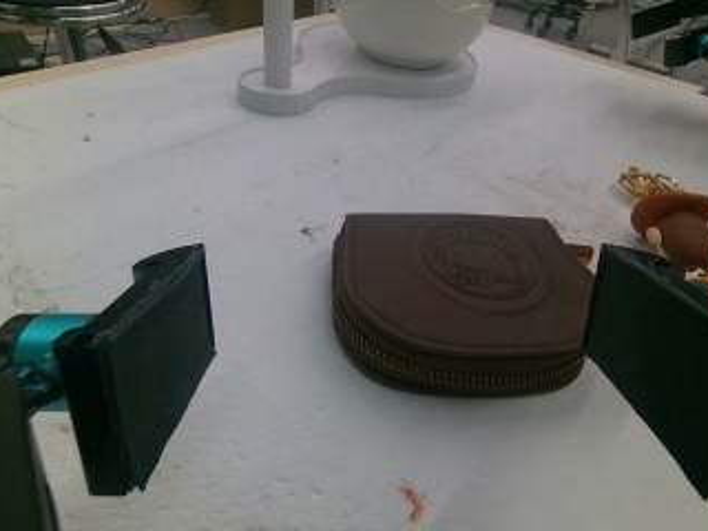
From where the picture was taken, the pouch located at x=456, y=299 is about 17.5 centimetres away.
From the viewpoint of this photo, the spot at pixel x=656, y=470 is 16.0 centimetres away.
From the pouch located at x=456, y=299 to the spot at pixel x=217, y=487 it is 10.0 centimetres.
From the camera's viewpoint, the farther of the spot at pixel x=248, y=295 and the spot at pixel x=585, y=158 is the spot at pixel x=585, y=158.
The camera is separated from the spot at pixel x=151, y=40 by 218.2 centimetres.
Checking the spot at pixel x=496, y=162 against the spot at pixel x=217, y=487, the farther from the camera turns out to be the spot at pixel x=496, y=162.
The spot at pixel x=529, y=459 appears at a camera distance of 15.7 centimetres.
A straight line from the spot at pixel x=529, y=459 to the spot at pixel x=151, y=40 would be 250.4 centimetres long.
